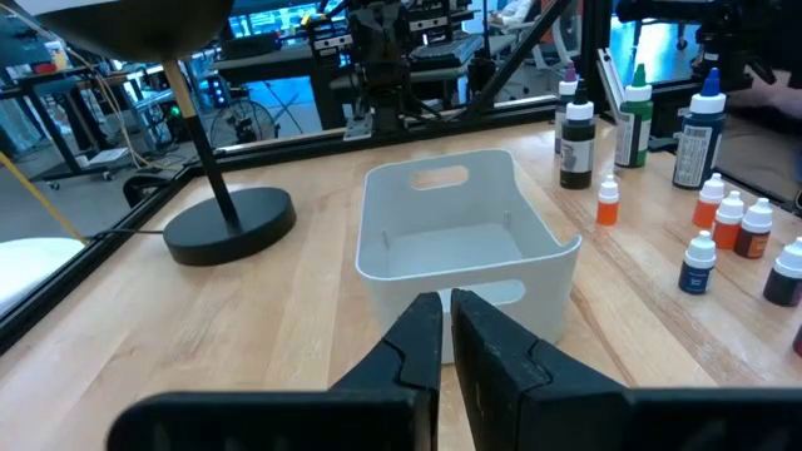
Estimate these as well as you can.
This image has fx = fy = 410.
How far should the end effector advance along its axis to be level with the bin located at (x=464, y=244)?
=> ~10.8 in
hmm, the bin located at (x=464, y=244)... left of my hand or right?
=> right
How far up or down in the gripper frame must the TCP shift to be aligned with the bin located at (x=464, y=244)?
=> 3.7 in down
